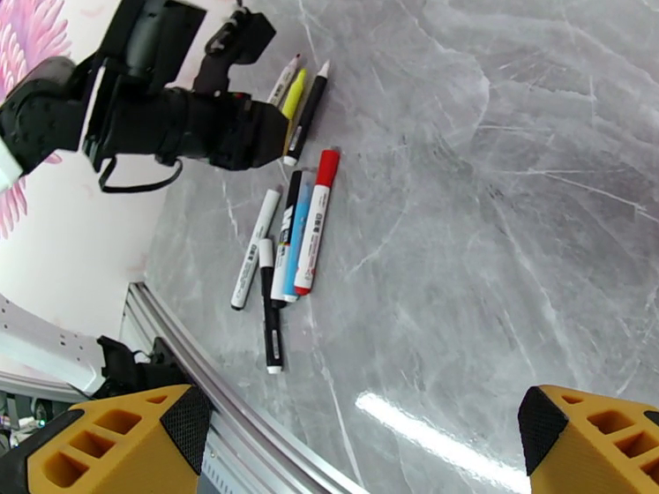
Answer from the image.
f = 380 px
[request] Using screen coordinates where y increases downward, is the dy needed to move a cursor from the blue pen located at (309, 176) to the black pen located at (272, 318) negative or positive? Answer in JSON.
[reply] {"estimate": "positive"}
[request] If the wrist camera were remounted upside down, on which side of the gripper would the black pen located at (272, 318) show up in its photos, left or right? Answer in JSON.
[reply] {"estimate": "right"}
